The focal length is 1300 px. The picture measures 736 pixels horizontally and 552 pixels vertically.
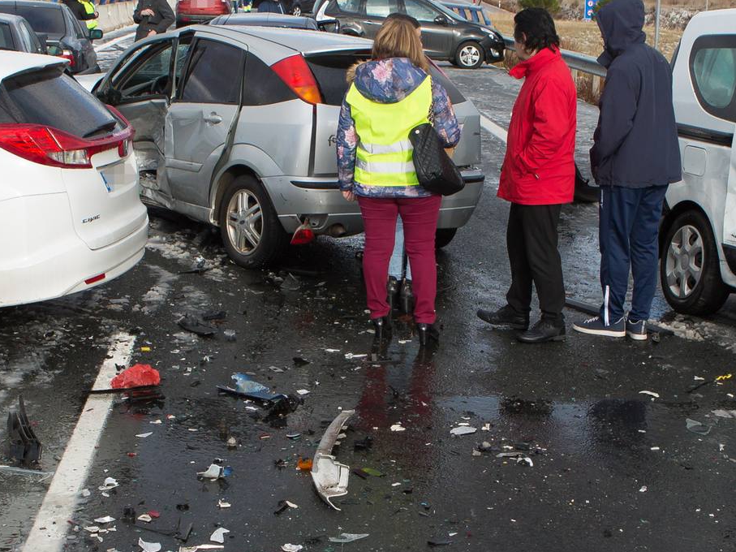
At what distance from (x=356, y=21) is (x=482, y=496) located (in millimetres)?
24553

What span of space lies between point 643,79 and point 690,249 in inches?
51.3

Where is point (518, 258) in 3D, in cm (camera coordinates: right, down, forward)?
(81, -9, 701)

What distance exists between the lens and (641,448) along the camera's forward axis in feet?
17.1

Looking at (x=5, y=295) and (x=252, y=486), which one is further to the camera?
(x=5, y=295)

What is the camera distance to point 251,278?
8150 millimetres

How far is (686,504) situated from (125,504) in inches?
77.1

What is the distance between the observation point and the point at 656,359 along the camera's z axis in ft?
21.6

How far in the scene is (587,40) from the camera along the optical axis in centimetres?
3995

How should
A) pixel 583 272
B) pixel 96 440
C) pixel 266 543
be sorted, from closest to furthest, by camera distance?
1. pixel 266 543
2. pixel 96 440
3. pixel 583 272

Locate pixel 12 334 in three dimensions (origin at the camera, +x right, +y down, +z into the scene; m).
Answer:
(-1.83, 0.30, 6.71)

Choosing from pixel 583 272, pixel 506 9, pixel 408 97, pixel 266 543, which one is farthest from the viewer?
pixel 506 9

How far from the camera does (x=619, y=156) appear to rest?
6595 millimetres

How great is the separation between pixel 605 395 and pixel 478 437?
92cm

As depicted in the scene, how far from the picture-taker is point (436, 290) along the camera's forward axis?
24.0 feet

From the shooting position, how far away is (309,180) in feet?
25.8

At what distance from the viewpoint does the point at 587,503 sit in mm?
4604

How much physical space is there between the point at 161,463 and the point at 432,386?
1.55 metres

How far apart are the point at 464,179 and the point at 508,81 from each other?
53.6 ft

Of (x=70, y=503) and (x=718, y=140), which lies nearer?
(x=70, y=503)

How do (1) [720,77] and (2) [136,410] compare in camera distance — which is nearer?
(2) [136,410]

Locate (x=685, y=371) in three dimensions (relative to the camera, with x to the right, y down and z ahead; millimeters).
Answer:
(1542, 463, 6357)

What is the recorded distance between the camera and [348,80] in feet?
23.6
